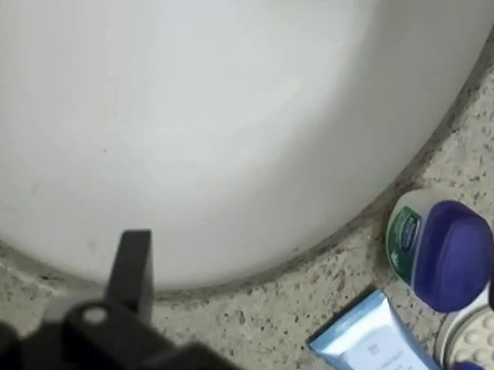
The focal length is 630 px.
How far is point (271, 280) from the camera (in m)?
0.359
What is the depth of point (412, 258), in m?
0.324
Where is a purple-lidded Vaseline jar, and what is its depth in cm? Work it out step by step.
Pixel: (439, 255)
Edge pixels: (409, 287), (467, 207)
Size in pixels = sqrt((467 - 409)**2 + (287 - 207)**2) = 99 px
Actual size ~ 5.1 cm
Depth = focal length * actual size / size in pixels = 630 * 5.1 / 99 = 32.5 cm
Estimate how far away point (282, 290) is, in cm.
36.0
